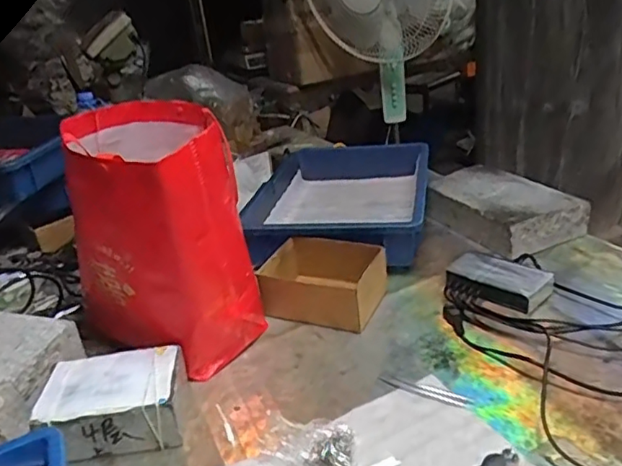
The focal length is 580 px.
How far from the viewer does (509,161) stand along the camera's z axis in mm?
2044

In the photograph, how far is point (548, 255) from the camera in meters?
0.848

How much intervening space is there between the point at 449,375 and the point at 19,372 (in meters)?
0.476

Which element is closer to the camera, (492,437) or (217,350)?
(492,437)

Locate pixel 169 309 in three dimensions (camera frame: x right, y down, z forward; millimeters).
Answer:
(-163, 88, 664)

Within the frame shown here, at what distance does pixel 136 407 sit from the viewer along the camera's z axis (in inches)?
23.19

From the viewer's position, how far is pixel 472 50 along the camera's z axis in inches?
64.31

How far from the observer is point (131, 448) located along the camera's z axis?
1.990 feet

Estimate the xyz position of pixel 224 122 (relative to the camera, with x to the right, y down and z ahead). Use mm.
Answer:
(-222, -282, 1471)

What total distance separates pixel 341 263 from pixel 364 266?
0.037 meters

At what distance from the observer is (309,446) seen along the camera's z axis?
572 mm

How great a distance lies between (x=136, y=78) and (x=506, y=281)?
1.182m

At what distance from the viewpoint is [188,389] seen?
688mm

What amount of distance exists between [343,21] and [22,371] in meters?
1.049

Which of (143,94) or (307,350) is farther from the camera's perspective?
(143,94)

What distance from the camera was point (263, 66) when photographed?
1695 mm

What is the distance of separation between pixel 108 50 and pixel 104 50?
0.010 m

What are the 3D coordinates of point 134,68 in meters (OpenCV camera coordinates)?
(-0.466, -0.433, 1.520)

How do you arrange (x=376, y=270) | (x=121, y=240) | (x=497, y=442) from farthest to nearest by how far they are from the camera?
(x=376, y=270), (x=121, y=240), (x=497, y=442)

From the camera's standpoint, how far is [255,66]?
1730 millimetres

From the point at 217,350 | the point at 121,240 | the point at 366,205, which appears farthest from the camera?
the point at 366,205

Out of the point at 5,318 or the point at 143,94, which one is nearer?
the point at 5,318

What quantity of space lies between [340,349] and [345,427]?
137 mm
